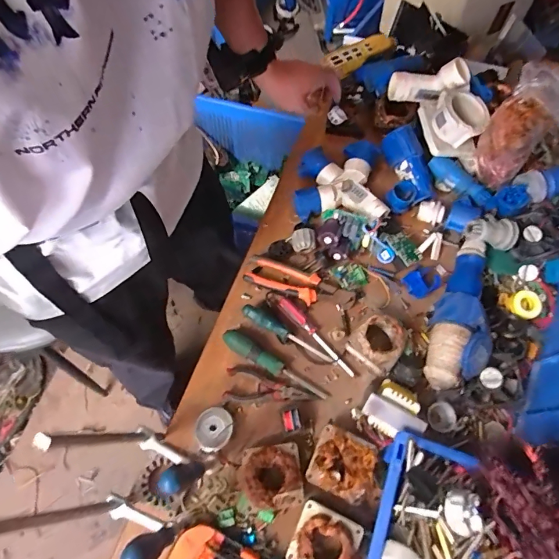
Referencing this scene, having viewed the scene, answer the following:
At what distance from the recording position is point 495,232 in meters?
0.683

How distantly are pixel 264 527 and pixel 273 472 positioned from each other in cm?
7.5

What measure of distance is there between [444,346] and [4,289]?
59.4 centimetres

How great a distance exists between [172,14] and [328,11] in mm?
1731

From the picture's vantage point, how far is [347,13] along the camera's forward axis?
5.476ft

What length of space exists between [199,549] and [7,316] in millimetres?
726

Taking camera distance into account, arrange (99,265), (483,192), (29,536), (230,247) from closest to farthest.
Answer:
1. (99,265)
2. (483,192)
3. (230,247)
4. (29,536)

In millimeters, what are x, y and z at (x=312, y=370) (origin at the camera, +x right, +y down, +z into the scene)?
(55, 149, 662)

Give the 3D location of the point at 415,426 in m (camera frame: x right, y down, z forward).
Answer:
(0.191, 0.206, 0.568)

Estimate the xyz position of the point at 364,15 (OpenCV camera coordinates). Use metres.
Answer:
(0.337, -1.042, 1.598)

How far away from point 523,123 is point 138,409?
1.249 m

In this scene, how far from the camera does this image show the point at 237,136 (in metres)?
1.486

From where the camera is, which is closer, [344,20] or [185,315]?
[185,315]

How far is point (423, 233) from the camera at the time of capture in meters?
0.756

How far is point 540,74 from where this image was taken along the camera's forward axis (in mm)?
629

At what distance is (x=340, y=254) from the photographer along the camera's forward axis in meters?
0.708

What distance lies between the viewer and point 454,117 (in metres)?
0.704

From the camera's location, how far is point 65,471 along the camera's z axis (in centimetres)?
119.9

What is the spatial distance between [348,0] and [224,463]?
70.61 inches

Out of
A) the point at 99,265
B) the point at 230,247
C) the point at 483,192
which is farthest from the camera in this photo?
the point at 230,247

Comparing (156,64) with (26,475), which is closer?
(156,64)

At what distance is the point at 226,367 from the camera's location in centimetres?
66.8

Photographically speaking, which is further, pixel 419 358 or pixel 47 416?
pixel 47 416
